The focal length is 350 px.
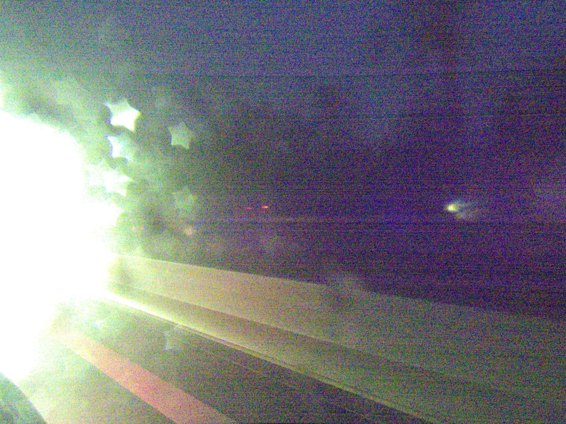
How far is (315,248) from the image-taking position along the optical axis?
4.53 meters

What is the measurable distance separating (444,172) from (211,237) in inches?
1107

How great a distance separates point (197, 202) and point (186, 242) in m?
63.7

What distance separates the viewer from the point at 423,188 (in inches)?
1336

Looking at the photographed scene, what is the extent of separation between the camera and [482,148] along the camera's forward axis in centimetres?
2840

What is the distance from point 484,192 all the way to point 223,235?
28.8 m

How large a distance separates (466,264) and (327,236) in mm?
1909

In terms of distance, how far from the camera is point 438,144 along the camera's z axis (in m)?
31.1

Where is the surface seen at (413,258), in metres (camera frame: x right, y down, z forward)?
(1.36, 0.47, 3.67)

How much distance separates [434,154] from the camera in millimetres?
32841

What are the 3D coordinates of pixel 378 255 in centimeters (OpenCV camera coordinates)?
(108, 48, 398)

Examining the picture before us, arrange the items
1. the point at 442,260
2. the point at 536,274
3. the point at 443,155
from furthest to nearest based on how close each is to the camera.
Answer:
the point at 443,155 → the point at 442,260 → the point at 536,274

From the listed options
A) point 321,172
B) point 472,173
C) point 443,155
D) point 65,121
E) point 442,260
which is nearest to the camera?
point 65,121

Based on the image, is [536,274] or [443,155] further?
[443,155]

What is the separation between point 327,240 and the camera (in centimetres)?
476

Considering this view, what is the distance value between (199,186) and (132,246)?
513cm

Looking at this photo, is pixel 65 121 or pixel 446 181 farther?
pixel 446 181

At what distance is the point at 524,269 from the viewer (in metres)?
2.98

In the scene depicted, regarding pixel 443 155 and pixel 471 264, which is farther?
pixel 443 155

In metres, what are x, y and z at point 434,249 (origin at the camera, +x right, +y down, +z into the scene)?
(1.61, 0.38, 3.73)

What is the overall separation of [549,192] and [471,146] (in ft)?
21.8

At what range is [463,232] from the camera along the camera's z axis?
12.3 ft

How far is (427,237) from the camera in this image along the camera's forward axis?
3.94 m
